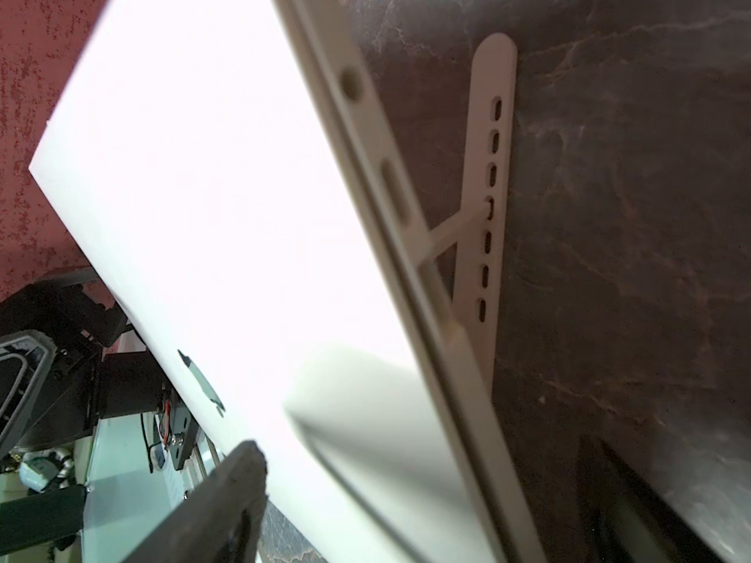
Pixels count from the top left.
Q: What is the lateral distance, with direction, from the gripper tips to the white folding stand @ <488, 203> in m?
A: right by 0.031 meters
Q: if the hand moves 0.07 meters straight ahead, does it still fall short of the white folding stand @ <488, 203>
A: yep
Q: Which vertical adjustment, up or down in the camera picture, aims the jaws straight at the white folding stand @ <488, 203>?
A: up
